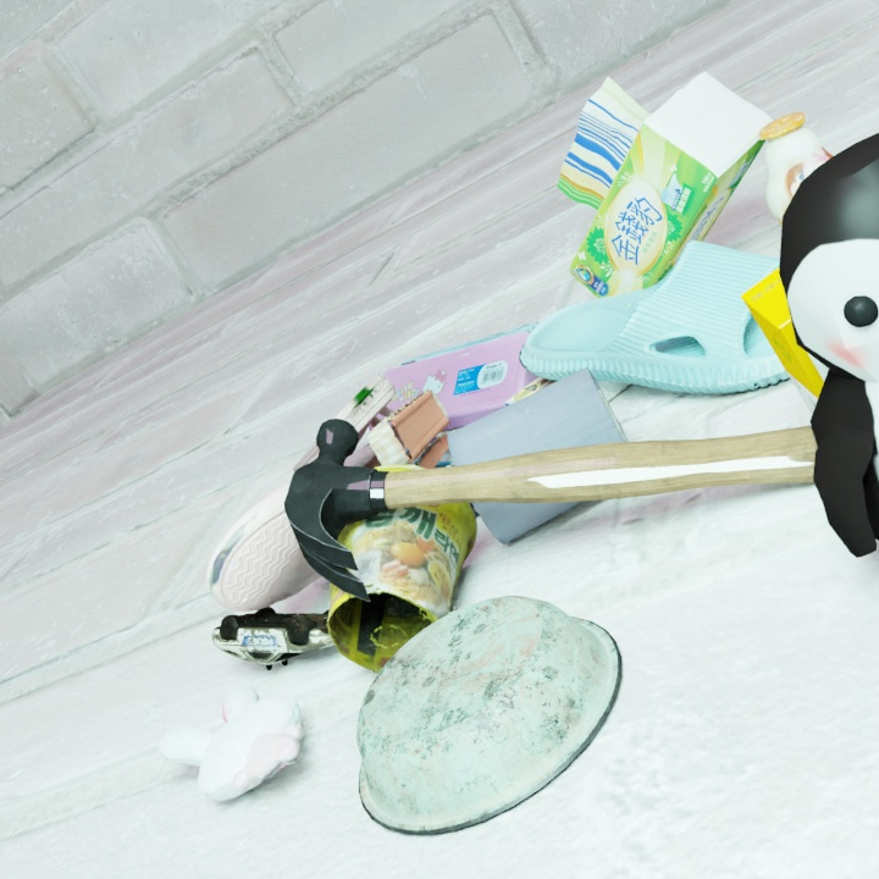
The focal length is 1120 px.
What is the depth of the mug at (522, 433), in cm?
76.4
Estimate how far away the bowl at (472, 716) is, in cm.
58.6
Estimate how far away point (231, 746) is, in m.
0.656
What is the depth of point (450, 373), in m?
1.018
